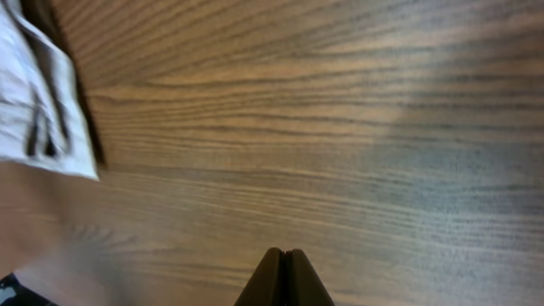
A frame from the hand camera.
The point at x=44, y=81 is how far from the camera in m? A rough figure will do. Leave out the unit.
0.30
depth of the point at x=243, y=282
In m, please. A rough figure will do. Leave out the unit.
0.29
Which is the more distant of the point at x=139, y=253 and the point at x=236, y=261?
point at x=139, y=253
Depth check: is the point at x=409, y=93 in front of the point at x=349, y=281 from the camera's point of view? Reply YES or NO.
YES
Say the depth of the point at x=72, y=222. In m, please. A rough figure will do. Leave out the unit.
0.44
